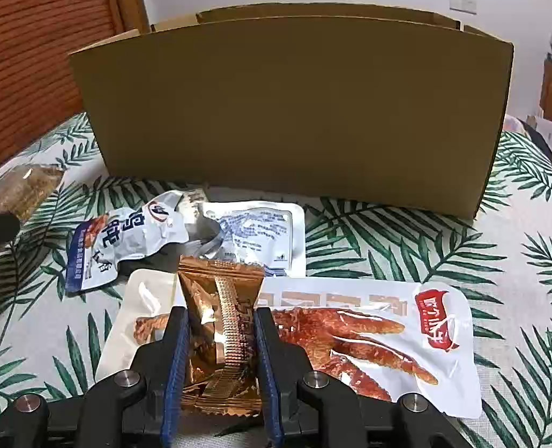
(1) Which is nearer to us in this shot, point (74, 109) or the small gold packet near (222, 332)?
[A] point (74, 109)
[B] the small gold packet near (222, 332)
Solution: B
(2) Is point (368, 188) in front of point (143, 8), as seen from the camera?
[A] Yes
[B] No
Solution: A
(3) Is point (293, 236) more than 30 cm from where the picture was taken?
[A] Yes
[B] No
Solution: B
(4) Between point (341, 62) and the small gold packet near (222, 332), what's the distance?
[A] 15 cm
[B] 9 cm
Solution: A
